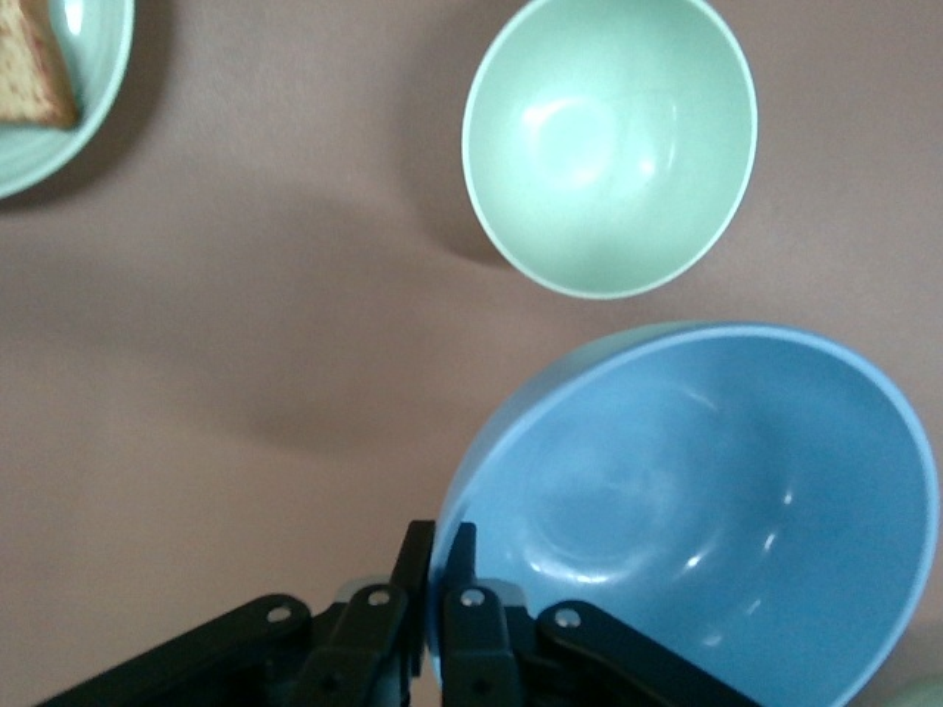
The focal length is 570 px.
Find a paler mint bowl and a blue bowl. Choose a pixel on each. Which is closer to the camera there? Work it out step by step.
Paler mint bowl: pixel (612, 145), depth: about 29.5 cm
Blue bowl: pixel (707, 501), depth: about 19.4 cm
Comparison: 19.4 < 29.5
Closer: blue bowl
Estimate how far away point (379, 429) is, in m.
0.33
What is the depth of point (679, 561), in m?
0.20
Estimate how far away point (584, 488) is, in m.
0.19
